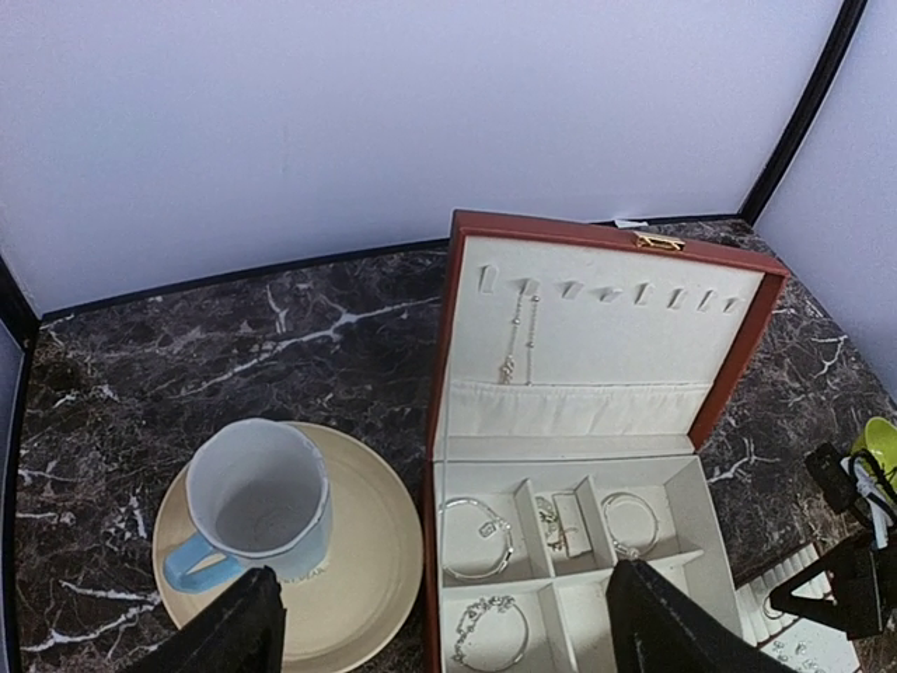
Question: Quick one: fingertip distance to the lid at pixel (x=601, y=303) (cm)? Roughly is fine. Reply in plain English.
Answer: The Euclidean distance from the gripper fingertips to the lid at pixel (x=601, y=303) is 23 centimeters.

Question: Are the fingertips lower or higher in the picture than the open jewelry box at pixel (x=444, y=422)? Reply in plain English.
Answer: The fingertips are lower in the picture.

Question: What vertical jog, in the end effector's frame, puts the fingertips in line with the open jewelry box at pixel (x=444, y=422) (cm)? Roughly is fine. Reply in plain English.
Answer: For the arm to point straight at the open jewelry box at pixel (x=444, y=422), its up/down shift in gripper coordinates is 10 centimeters down.

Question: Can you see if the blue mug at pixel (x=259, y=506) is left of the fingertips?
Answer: yes

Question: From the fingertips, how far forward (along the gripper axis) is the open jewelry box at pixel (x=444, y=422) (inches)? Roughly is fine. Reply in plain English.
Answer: Measured along the approach axis, the fingertips are short of the open jewelry box at pixel (x=444, y=422) by 9 inches.

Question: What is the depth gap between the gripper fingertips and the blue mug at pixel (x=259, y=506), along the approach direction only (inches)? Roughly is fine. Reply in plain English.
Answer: To be level with the blue mug at pixel (x=259, y=506), the gripper must still advance 7 inches.

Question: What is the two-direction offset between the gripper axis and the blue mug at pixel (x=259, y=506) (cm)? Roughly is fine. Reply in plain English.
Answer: In the gripper frame, pointing the fingers straight at the blue mug at pixel (x=259, y=506) calls for a shift of 13 centimeters left and 15 centimeters down.

